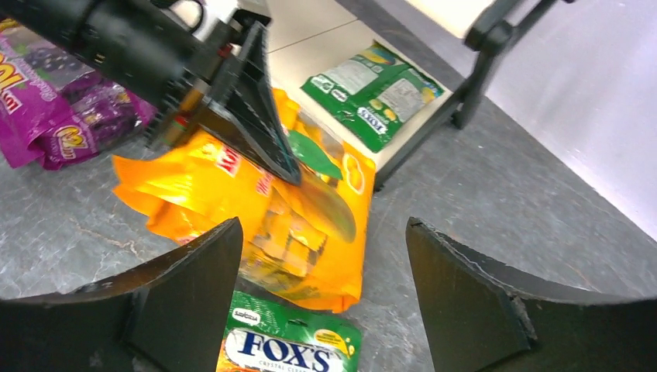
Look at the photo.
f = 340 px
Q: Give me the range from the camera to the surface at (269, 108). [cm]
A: 23.9 centimeters, roughly.
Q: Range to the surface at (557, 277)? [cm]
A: The surface at (557, 277) sits about 41.4 centimeters away.
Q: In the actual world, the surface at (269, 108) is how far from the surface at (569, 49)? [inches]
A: Around 20.3 inches.
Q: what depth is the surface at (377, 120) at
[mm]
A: Its depth is about 420 millimeters.
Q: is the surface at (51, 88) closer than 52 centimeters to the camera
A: yes
